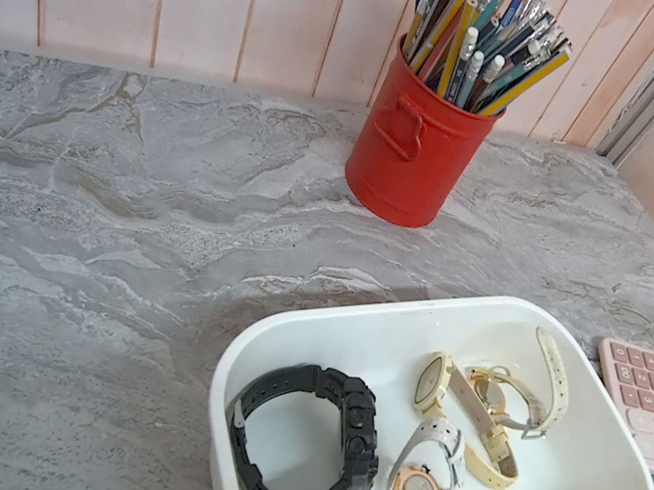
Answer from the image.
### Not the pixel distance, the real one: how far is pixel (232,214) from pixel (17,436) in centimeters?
about 17.5 cm

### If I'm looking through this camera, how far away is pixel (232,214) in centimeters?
about 39.4 cm

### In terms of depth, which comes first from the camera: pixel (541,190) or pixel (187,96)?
pixel (187,96)

